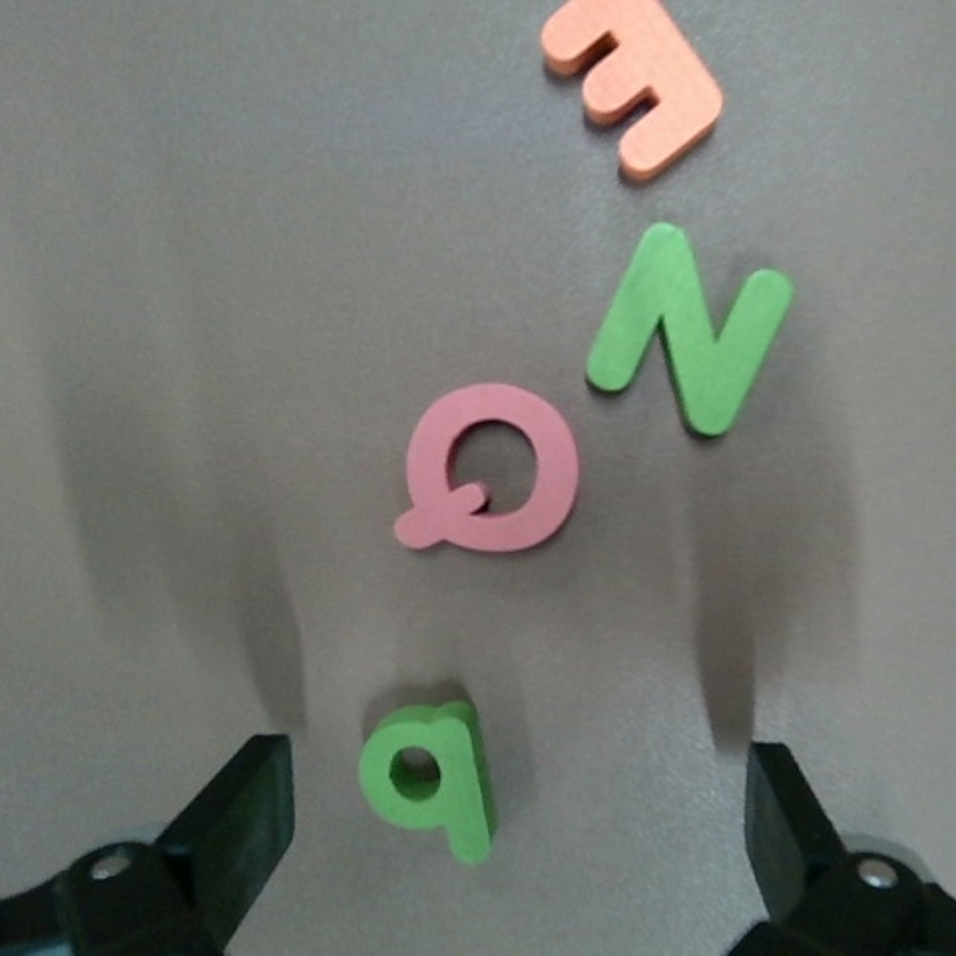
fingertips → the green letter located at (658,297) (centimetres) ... 10.3
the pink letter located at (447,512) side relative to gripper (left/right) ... left
